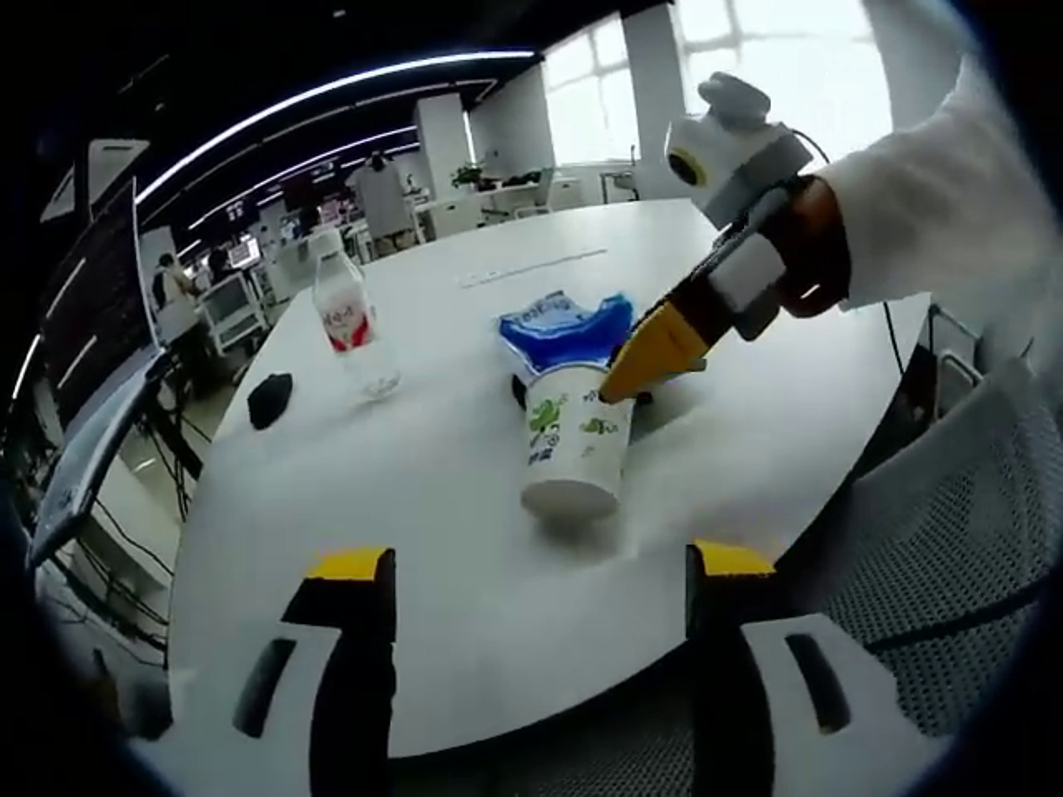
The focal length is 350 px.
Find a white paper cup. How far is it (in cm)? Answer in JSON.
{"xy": [577, 432], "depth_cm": 18.3}
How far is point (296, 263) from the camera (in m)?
1.97
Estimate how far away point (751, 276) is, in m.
0.13
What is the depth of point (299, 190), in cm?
220.6
